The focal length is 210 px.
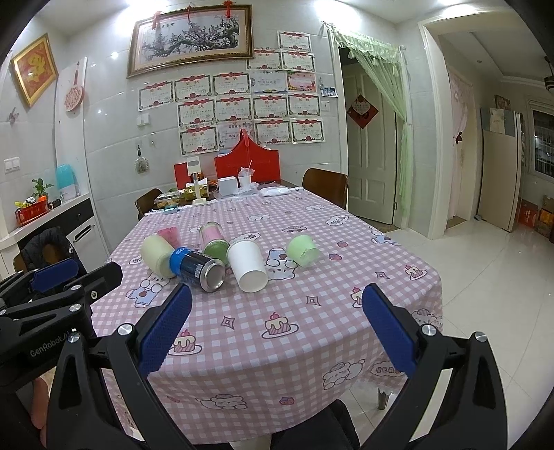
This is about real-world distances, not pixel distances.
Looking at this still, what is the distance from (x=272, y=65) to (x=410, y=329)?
1746 mm

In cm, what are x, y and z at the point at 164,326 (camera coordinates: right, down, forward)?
(-5.0, 4.6, 7.9)

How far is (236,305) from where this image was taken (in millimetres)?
344

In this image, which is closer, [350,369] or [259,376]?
[259,376]

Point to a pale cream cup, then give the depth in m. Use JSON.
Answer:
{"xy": [158, 255], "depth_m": 0.393}

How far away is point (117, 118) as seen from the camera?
1.096 m

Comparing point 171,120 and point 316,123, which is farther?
point 316,123

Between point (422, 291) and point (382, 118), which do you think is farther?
point (382, 118)

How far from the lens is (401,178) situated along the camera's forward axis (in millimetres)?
2053

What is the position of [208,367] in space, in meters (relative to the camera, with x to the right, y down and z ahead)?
(-0.089, 0.187, 0.224)

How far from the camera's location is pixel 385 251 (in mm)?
458

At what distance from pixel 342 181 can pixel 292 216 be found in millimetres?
420

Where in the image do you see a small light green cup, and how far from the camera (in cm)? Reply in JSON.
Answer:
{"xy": [302, 250], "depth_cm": 41.5}

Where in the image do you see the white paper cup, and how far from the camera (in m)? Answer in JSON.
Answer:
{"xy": [248, 265], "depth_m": 0.365}

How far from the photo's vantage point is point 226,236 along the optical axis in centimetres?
62.0

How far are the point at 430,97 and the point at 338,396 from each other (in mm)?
2424

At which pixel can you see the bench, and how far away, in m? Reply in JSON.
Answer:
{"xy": [312, 332], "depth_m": 0.276}

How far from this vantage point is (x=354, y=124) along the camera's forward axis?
2.280 m

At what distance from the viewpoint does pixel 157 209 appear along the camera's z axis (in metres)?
0.999

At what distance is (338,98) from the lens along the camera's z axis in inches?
59.43

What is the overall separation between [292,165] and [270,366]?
4.992 ft
